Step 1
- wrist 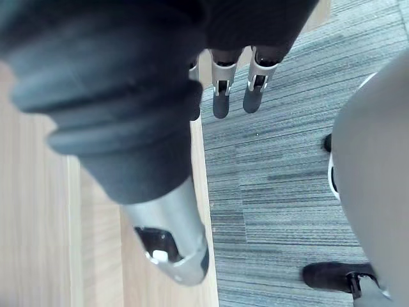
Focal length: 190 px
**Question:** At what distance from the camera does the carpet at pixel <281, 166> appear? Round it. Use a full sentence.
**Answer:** The carpet at pixel <281, 166> has a depth from the camera of 57 cm.

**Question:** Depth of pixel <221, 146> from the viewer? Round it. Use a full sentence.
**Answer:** From where the picture was taken, pixel <221, 146> is about 66 cm away.

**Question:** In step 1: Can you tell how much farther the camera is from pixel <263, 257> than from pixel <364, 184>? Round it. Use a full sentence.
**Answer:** With pixel <364, 184> set to zero depth, pixel <263, 257> sits at 45 cm.

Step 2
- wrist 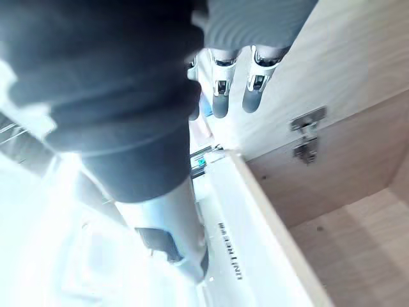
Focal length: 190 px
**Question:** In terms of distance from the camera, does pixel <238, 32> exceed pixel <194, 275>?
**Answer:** No

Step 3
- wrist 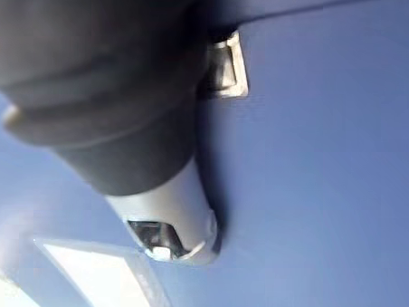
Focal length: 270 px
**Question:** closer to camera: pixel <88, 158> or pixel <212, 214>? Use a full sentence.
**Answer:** Of pixel <88, 158> and pixel <212, 214>, the lower depth value goes to pixel <88, 158>.

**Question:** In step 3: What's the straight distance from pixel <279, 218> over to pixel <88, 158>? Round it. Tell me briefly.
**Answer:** The distance separating pixel <279, 218> and pixel <88, 158> is roughly 7 cm.

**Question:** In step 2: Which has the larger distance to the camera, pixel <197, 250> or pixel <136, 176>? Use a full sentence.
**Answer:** Comparing pixel <197, 250> with pixel <136, 176>, the object at greater depth is pixel <197, 250>.

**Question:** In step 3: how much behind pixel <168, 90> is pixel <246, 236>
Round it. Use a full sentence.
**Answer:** The depth of pixel <246, 236> exceeds that of pixel <168, 90> by 5 cm.

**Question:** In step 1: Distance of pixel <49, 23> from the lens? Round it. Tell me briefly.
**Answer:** The image puts pixel <49, 23> at a depth of 3 cm.

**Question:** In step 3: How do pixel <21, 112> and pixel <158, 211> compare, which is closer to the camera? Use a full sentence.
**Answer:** Between pixel <21, 112> and pixel <158, 211>, the one more in the foreground is pixel <21, 112>.

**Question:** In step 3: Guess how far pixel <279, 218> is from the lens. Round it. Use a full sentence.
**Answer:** Seen from the camera, pixel <279, 218> lies at a depth of 10 cm.

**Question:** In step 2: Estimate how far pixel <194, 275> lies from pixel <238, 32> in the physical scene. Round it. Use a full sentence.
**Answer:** The direct distance between pixel <238, 32> and pixel <194, 275> works out to 10 cm.

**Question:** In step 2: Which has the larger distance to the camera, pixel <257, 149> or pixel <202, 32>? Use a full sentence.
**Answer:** Between pixel <202, 32> and pixel <257, 149>, the one that lies farther from the camera is pixel <257, 149>.

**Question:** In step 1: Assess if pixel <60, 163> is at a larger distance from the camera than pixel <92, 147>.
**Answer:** Yes

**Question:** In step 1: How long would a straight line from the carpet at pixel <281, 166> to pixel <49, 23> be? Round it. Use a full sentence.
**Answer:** The direct distance between the carpet at pixel <281, 166> and pixel <49, 23> works out to 60 cm.

